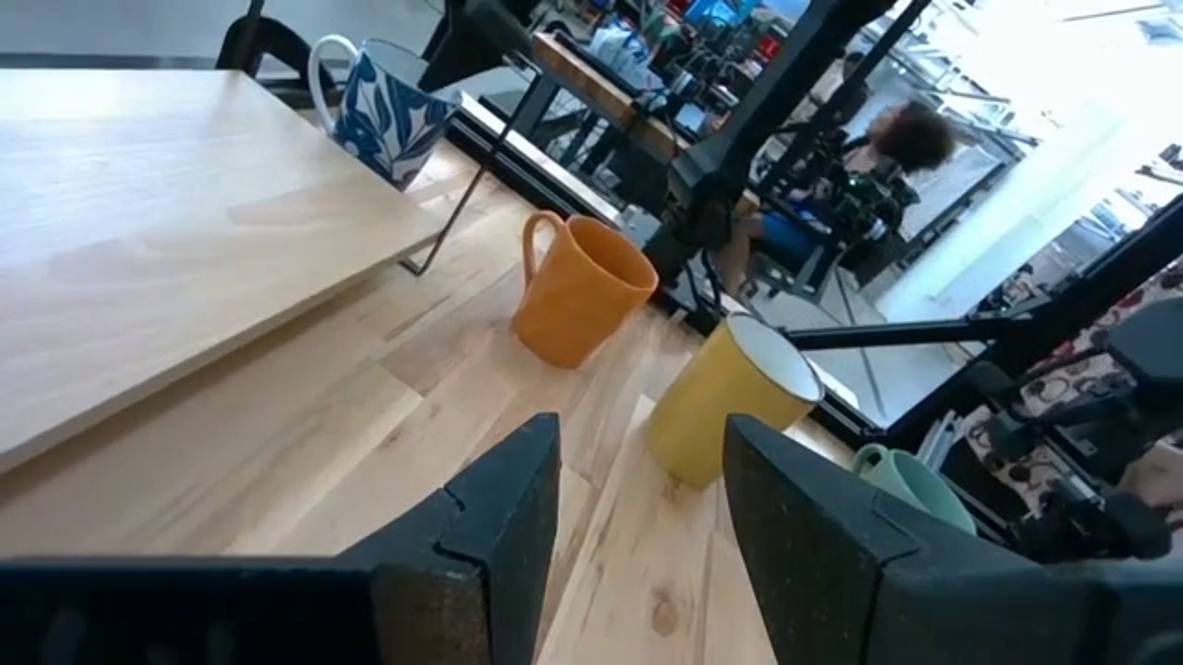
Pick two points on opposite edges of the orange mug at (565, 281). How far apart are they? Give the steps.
Physical size ≈ 12.0 cm
Edge pixels: (515, 331), (616, 231)
Apparent size = √((616 - 515)² + (331 - 231)²) = 142 px
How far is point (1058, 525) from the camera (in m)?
0.743
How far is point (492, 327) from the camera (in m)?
0.480
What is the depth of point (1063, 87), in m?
3.921
